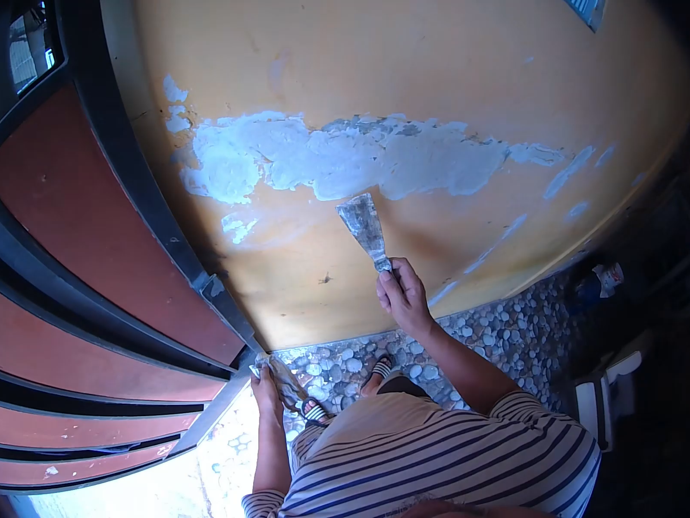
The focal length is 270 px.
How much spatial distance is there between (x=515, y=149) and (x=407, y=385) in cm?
78.8

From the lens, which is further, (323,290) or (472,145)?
(323,290)

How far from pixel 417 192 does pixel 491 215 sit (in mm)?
249

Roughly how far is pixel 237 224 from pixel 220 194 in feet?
0.238

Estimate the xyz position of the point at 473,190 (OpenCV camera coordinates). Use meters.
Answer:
(0.239, -0.126, 0.437)

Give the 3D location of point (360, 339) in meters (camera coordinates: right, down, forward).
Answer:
(0.095, 0.469, 1.499)

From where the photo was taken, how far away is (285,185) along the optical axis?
343 millimetres

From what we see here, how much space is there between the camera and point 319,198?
382mm

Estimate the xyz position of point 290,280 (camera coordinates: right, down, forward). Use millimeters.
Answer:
(-130, 52, 627)

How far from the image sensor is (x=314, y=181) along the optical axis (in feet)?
1.147

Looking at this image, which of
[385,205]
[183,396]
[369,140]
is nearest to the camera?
[369,140]

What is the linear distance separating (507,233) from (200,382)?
968 millimetres

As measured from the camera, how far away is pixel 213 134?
239 mm

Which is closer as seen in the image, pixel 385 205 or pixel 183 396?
pixel 385 205

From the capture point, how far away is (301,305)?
806 millimetres

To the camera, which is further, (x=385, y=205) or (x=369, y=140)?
(x=385, y=205)

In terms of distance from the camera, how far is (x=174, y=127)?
21.0 cm

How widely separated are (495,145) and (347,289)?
0.532 m

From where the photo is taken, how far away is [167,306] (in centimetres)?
34.0

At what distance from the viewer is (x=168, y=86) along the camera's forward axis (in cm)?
16.8

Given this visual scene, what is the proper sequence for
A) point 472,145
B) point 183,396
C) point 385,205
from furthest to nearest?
point 183,396
point 385,205
point 472,145

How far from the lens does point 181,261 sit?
0.318m

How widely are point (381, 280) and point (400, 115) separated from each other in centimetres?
23.5
